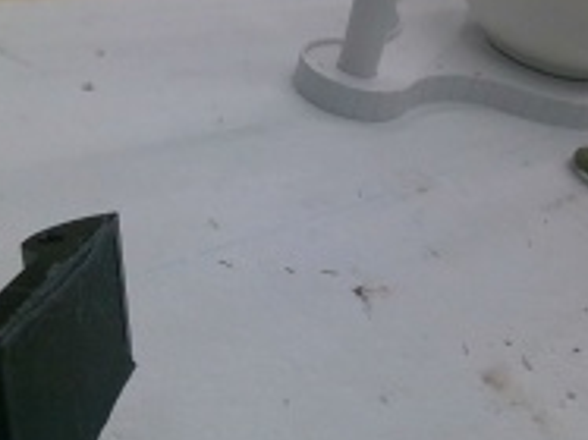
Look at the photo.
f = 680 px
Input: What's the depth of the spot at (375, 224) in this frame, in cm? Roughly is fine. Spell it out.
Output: twenty-six centimetres
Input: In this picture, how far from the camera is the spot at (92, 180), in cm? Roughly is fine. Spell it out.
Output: twenty-five centimetres
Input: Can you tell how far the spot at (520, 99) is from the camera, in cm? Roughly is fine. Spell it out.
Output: thirty-six centimetres
